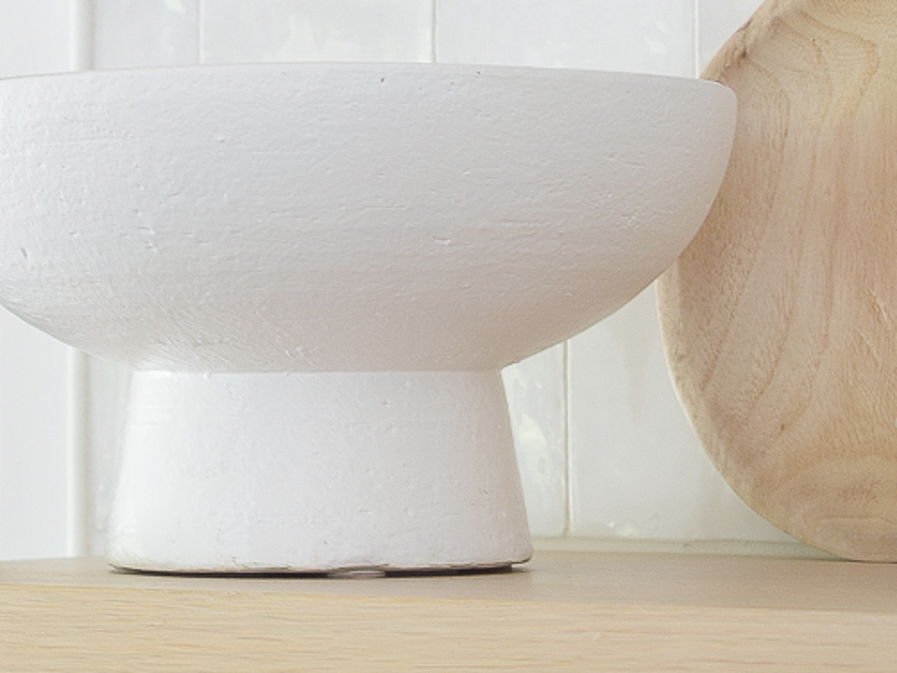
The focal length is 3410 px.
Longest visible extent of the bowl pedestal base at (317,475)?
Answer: 0.123 m
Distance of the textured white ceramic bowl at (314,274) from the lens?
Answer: 1.033 m
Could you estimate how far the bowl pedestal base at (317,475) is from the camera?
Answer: 1.057 m
